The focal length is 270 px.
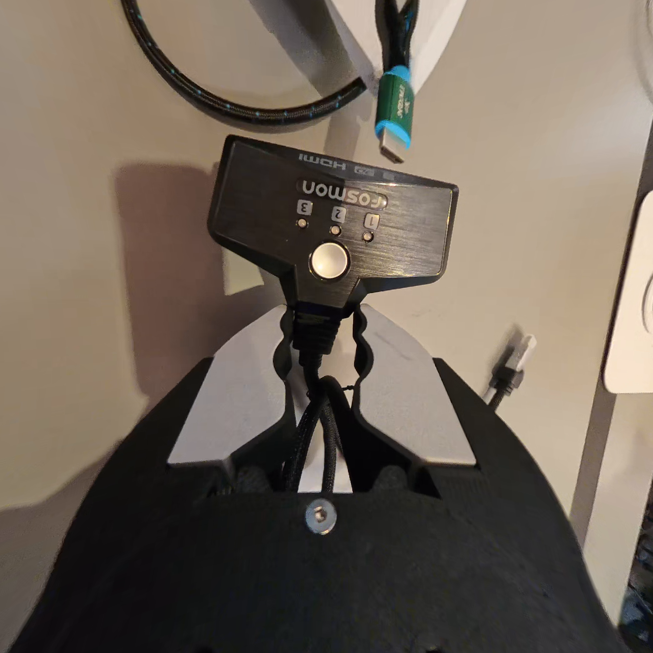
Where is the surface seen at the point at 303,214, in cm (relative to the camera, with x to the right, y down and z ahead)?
(-0.9, -4.3, 10.6)

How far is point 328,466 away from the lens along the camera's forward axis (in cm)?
16.4

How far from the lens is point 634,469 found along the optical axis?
36.8 centimetres

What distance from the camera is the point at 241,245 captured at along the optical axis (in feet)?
0.354

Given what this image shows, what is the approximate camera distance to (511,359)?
0.246 metres

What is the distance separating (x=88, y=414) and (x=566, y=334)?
39.2cm

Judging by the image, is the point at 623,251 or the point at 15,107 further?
the point at 623,251

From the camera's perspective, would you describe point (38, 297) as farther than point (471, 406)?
Yes

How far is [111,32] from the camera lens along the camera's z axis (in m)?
0.127

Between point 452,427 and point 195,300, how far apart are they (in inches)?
5.52

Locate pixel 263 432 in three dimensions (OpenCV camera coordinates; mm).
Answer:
(-16, 27, 68)

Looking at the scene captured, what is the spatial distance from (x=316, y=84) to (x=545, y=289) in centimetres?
25.7

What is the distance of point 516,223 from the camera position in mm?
234

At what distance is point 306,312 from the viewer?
4.80 inches

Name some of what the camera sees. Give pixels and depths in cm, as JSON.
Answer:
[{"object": "beige table", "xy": [70, 106], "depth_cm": 12.5}, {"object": "green plug", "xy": [394, 106], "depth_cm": 12.0}]

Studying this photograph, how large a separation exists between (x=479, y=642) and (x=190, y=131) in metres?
0.201

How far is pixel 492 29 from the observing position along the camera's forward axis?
0.659 ft

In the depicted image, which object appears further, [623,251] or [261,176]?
[623,251]
